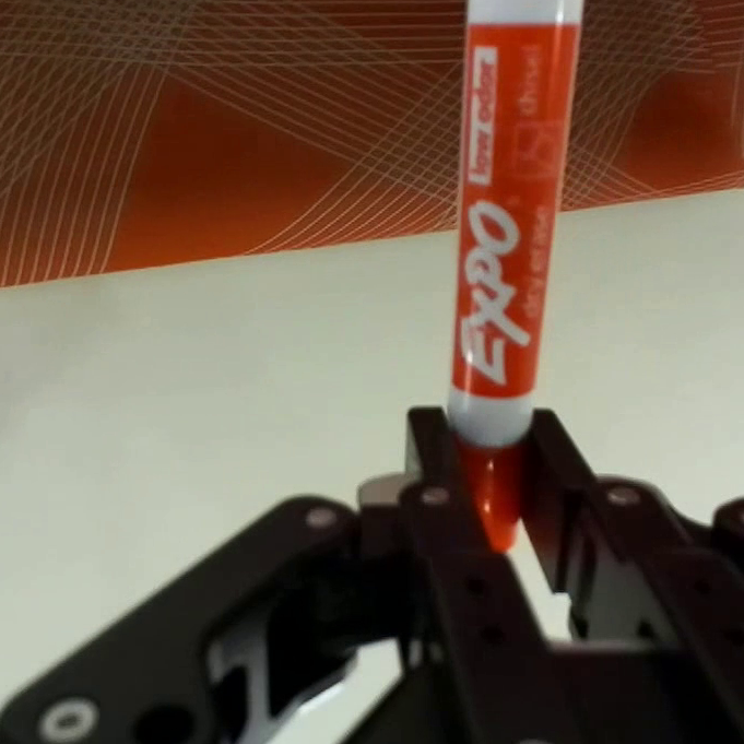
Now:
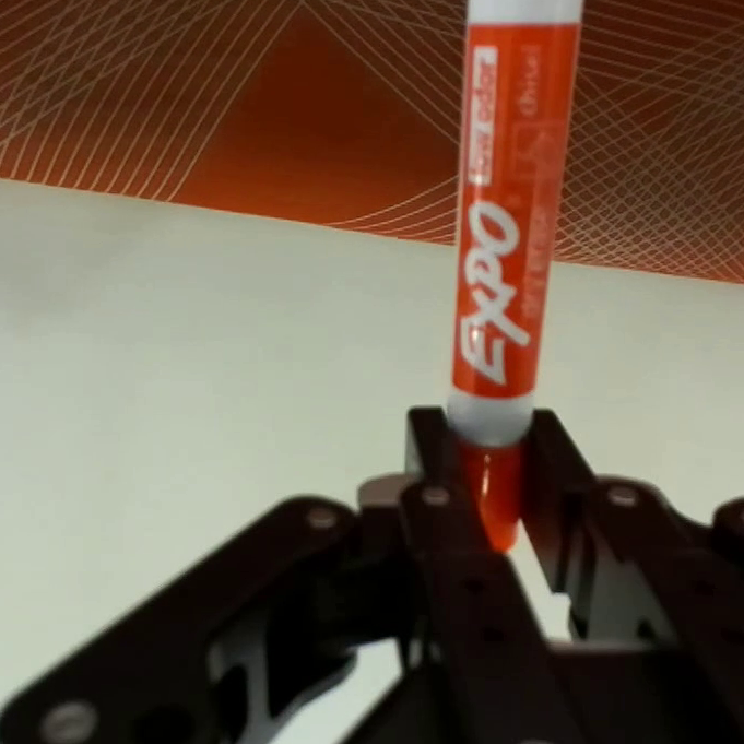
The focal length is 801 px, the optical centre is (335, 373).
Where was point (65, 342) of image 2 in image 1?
[44, 424]
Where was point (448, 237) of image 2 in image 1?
[352, 234]
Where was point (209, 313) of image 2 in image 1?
[165, 361]
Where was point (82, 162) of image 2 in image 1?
[17, 258]
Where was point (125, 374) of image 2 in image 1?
[106, 436]
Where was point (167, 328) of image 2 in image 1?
[132, 385]
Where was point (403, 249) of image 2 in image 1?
[319, 258]
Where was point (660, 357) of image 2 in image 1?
[570, 288]
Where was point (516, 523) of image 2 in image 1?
on the gripper
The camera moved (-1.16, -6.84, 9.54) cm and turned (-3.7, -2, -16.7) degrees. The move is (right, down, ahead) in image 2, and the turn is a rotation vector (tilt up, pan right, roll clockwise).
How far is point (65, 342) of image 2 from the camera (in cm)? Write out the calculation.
Same point in image 1: (44, 424)
Lens distortion: small
Without the rotation = (44, 424) rotated by (3.7, 2, 16.7) degrees = (80, 292)
Parallax in y = 292 − 342 = -50 px
Pixels from centre = 292 − 373 = -81 px
Depth = (focal length × move down − pixels from centre × move ahead) / parallax = (801 × (-6.84) − (-81) × 9.54) / (-50) = (-5478.84 − (-772.74)) / (-50) = -4706.1 / (-50) = 94.1 cm
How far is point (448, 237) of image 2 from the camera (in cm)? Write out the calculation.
Same point in image 1: (352, 234)
Lens distortion: small
Without the rotation = (352, 234) rotated by (3.7, 2, 16.7) degrees = (427, 195)
Parallax in y = 195 − 237 = -42 px
Pixels from centre = 195 − 373 = -178 px
Depth = (focal length × move down − pixels from centre × move ahead) / parallax = (801 × (-6.84) − (-178) × 9.54) / (-42) = (-5478.84 − (-1698.12)) / (-42) = -3780.72 / (-42) = 90.0 cm
